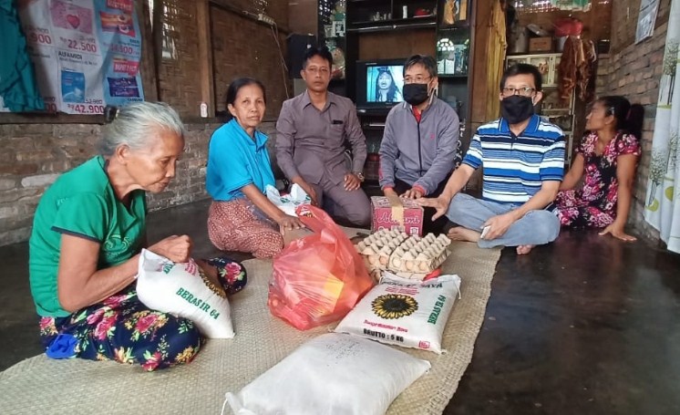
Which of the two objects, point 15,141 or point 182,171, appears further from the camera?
point 182,171

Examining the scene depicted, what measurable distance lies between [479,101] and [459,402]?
4.77 m

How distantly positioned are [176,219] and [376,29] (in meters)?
3.74

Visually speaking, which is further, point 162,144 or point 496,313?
point 496,313

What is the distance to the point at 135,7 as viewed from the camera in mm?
3869

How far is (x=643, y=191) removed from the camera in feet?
10.3

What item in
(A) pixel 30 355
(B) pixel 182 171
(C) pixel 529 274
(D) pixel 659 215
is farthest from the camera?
(B) pixel 182 171

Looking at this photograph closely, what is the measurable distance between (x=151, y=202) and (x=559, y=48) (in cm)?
565

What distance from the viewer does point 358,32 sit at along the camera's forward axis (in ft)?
19.7

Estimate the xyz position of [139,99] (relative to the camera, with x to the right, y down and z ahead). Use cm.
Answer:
(-186, -99, 397)

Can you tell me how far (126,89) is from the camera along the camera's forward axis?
3852 mm

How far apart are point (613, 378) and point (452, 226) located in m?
2.14

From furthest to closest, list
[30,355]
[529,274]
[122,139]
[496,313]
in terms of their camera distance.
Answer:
[529,274] > [496,313] > [30,355] > [122,139]

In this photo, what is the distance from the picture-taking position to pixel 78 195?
1.26 m

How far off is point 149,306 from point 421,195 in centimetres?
187

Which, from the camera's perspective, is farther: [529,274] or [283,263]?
[529,274]

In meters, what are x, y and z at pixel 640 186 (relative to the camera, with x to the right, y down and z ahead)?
(2.26, -0.16, 3.23)

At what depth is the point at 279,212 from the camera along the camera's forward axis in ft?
8.23

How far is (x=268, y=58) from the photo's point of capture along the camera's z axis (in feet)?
19.9

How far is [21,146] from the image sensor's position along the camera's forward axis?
3076mm

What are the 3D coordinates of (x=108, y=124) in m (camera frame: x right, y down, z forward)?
(-0.74, -0.26, 1.37)

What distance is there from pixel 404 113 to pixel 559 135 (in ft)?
3.39

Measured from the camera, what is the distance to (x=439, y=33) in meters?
5.41
